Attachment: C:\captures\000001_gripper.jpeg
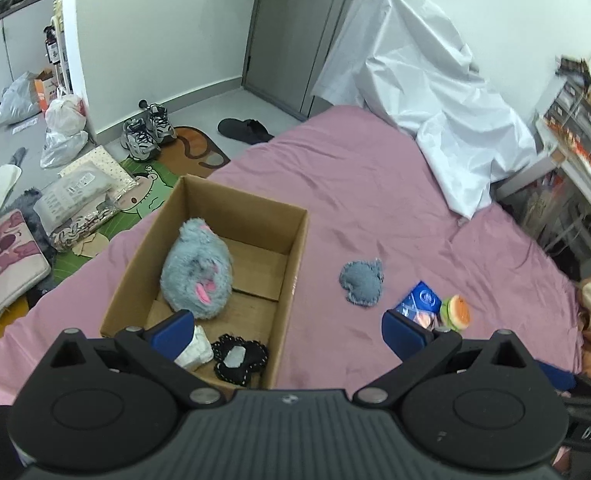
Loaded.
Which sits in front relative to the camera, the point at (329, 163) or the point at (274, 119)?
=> The point at (329, 163)
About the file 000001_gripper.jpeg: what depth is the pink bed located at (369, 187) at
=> Around 0.500 m
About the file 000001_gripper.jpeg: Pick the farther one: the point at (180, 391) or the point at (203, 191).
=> The point at (203, 191)
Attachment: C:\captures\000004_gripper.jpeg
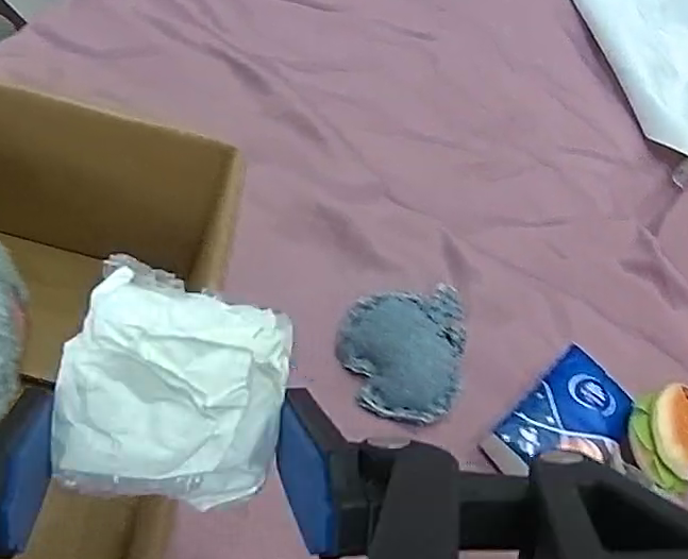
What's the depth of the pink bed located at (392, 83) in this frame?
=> Around 0.492 m
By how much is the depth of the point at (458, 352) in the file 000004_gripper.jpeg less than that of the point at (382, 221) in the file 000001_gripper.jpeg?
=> 0.088 m
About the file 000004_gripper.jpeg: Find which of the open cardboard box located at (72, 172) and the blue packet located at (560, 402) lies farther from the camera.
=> The blue packet
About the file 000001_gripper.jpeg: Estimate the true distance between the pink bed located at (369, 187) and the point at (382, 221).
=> Around 0.078 m
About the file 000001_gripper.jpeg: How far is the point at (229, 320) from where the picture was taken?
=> Around 0.319 m
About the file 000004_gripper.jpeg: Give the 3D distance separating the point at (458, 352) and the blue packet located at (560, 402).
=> Around 0.056 m
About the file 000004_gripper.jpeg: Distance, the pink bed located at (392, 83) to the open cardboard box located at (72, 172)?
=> Around 0.244 m
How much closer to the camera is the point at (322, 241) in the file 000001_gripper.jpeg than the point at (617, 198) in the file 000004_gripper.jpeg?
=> 0.087 m
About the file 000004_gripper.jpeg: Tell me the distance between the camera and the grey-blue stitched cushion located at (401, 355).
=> Around 0.361 m
